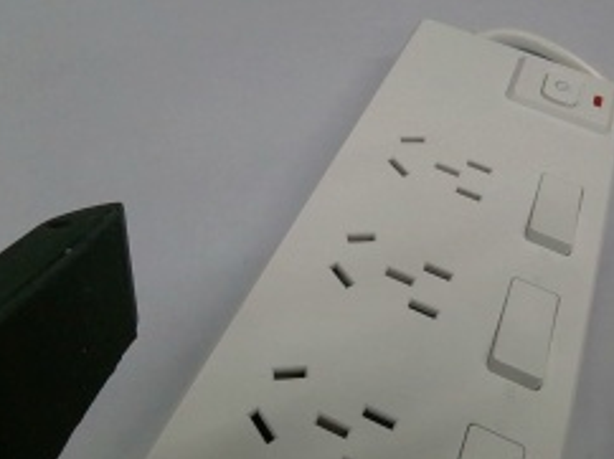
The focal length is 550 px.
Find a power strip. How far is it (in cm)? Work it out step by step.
Position in the image: (374, 412)
Edge pixels: (278, 252), (563, 432)
Size in pixels = sqrt((563 - 278)**2 + (432 - 252)**2) = 337 px
True size ~ 8.5 cm
Distance = focal length * true size / size in pixels = 550 * 8.5 / 337 = 13.9 cm
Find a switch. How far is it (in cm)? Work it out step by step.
Position in the image: (518, 348)
Edge pixels: (498, 326), (549, 341)
Size in pixels = sqrt((549 - 498)**2 + (341 - 326)**2) = 53 px
True size ~ 1.4 cm
Distance = focal length * true size / size in pixels = 550 * 1.4 / 53 = 14.5 cm
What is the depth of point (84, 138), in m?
0.202
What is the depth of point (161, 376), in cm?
15.3
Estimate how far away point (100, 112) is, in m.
0.210
